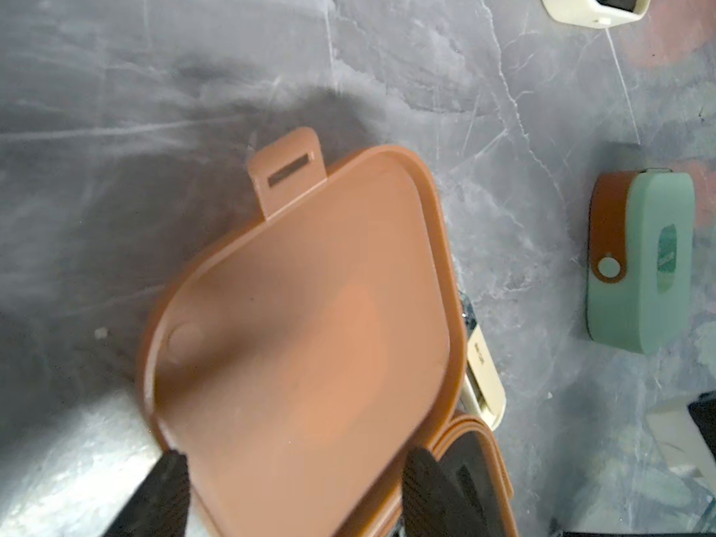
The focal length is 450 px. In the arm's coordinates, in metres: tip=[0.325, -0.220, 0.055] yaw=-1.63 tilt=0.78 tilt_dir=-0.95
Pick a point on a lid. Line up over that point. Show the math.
Lid: pixel (301, 363)
Going straight down, the gripper lands at: (239, 422)
Offset right in the picture ≈ 0.020 m
Offset up in the picture ≈ 0.010 m
Picture right, in the arm's axes = (cos(yaw), sin(yaw)) = (cos(-1.63), sin(-1.63)) = (-0.059, -0.998)
Picture up, in the arm's axes = (-sin(yaw), cos(yaw)) = (0.998, -0.059)
Move = offset right × picture right + offset up × picture up = 0.020 × (-0.059, -0.998) + 0.010 × (0.998, -0.059) = (0.009, -0.021) m
Target = tip + move = (0.325, -0.220) + (0.009, -0.021) = (0.334, -0.241) m
Distance to move = √(0.009² + (-0.021)²) = 0.023 m
Already lined up (within 0.02 m)? 0.023 ≥ 0.02, so no
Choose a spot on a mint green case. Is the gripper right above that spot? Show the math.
Mint green case: pixel (638, 308)
Going straight down, the gripper lands at: (239, 422)
Offset right in the picture ≈ 0.262 m
Offset up in the picture ≈ -0.004 m
Picture right, in the arm's axes = (cos(yaw), sin(yaw)) = (cos(-1.63), sin(-1.63)) = (-0.059, -0.998)
Picture up, in the arm's axes = (-sin(yaw), cos(yaw)) = (0.998, -0.059)
Move = offset right × picture right + offset up × picture up = 0.262 × (-0.059, -0.998) + (-0.004) × (0.998, -0.059) = (-0.019, -0.261) m
Target = tip + move = (0.325, -0.220) + (-0.019, -0.261) = (0.306, -0.481) m
Distance to move = √((-0.019)² + (-0.261)²) = 0.262 m
Lined up (within 0.02 m)? 0.262 ≥ 0.02, so no
